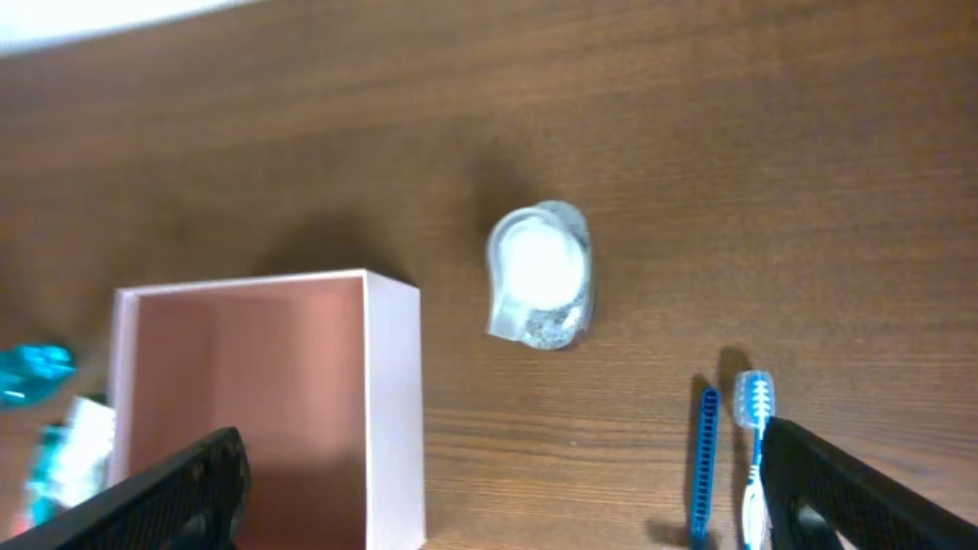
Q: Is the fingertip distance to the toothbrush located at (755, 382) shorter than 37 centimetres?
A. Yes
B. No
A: A
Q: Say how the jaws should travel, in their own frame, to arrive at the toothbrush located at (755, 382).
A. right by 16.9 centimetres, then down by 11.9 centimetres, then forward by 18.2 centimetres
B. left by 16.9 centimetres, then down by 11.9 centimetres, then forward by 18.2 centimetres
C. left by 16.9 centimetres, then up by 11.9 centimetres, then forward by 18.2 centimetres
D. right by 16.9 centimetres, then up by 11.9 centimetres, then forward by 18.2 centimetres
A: A
